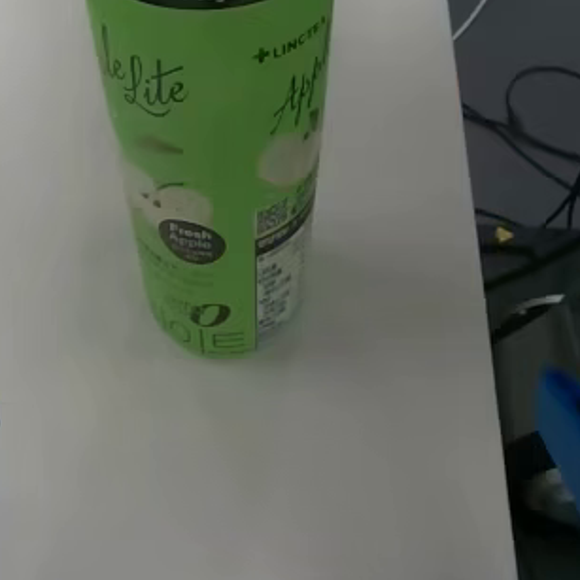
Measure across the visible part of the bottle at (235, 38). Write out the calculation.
Actual span ≈ 5.8 cm
Edge pixels: (95, 38), (327, 38)
Span in pixels = 327 - 95 = 232 px
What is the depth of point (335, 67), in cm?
40.3
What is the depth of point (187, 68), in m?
0.173
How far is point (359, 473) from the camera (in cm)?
26.1
